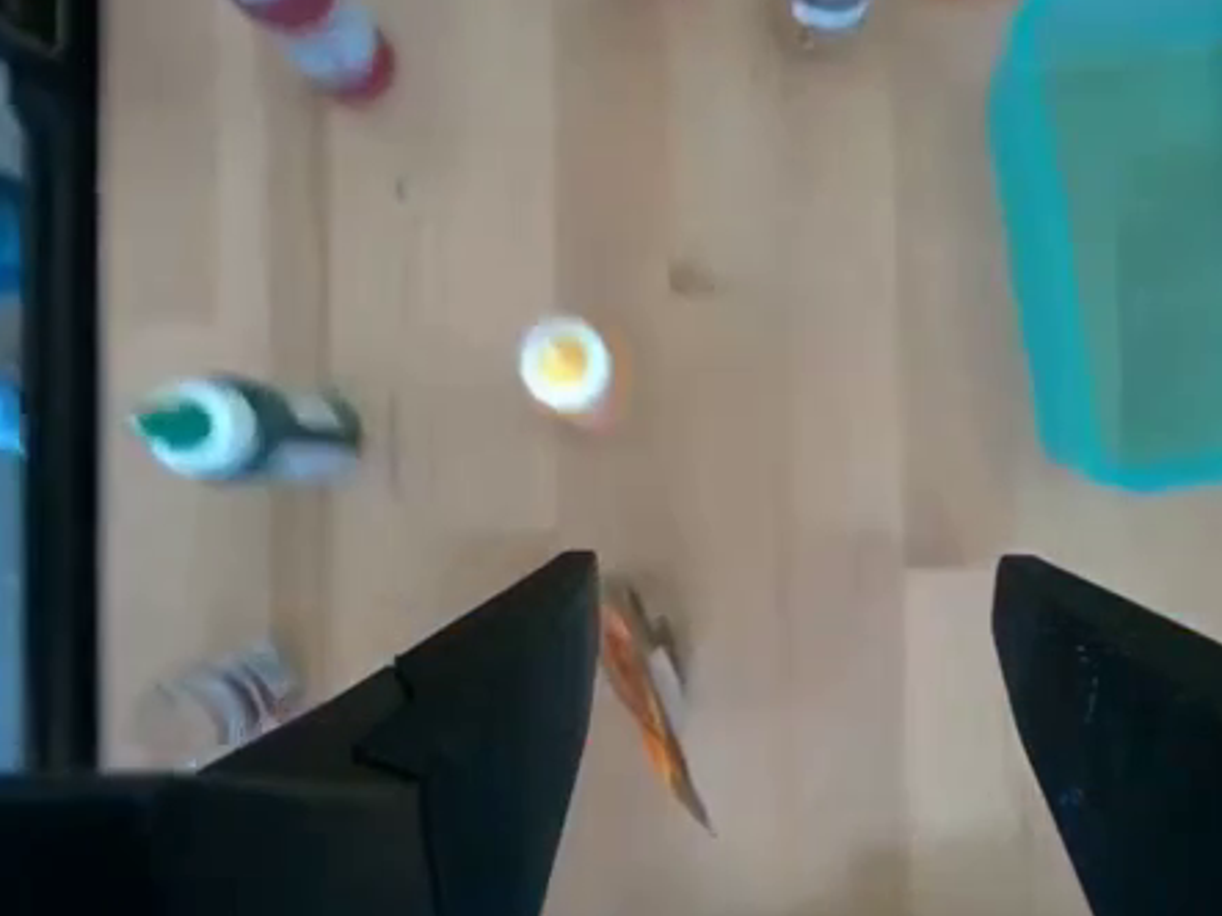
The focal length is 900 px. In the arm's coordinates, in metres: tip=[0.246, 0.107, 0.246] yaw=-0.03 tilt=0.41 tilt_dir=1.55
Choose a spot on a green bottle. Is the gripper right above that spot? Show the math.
Green bottle: pixel (233, 431)
Where the gripper would land: (751, 521)
Gap right in the picture: about -0.162 m
Gap up in the picture: about 0.030 m
Picture right, in the arm's axes = (cos(yaw), sin(yaw)) = (cos(-0.03), sin(-0.03)) = (1.000, -0.030)
Picture up, in the arm's axes = (-sin(yaw), cos(yaw)) = (0.030, 1.000)
Move = gap right * picture right + gap up * picture up = -0.162 * (1.000, -0.030) + 0.030 * (0.030, 1.000) = (-0.161, 0.035) m
Target = tip + move = (0.246, 0.107) + (-0.161, 0.035) = (0.085, 0.142) m
Length of the move = sqrt((-0.161)^2 + 0.035^2) = 0.165 m
Lined up (within 0.02 m)? 0.165 >= 0.02, so no
